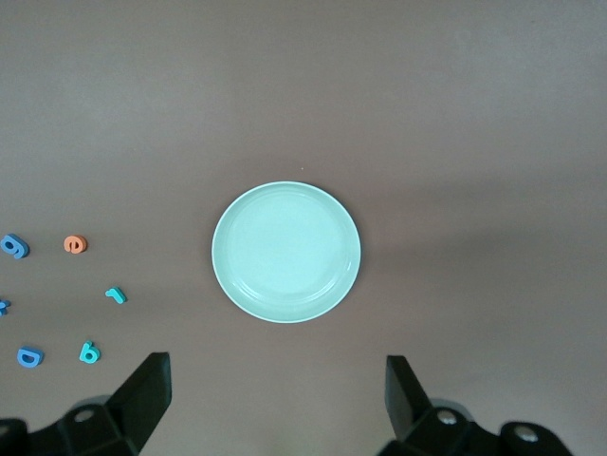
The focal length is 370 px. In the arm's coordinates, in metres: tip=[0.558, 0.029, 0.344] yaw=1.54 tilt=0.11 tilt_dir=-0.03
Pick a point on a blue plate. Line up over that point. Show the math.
Blue plate: at (285, 249)
Where the gripper would land: (295, 215)
Gap right in the image ≈ -0.014 m
Gap up in the image ≈ -0.047 m
Image right, in the arm's axes = (cos(yaw), sin(yaw)) = (cos(1.54), sin(1.54)) = (0.031, 1.000)
Image up, in the arm's axes = (-sin(yaw), cos(yaw)) = (-1.000, 0.031)
Move = gap right · image right + gap up · image up = -0.014 · (0.031, 1.000) + (-0.047) · (-1.000, 0.031) = (0.047, -0.015) m
New position = tip + move = (0.558, 0.029) + (0.047, -0.015) = (0.605, 0.014) m
Distance to move = √(0.047² + (-0.015)²) = 0.049 m
Lined up already (within 0.02 m)? 0.049 ≥ 0.02, so no
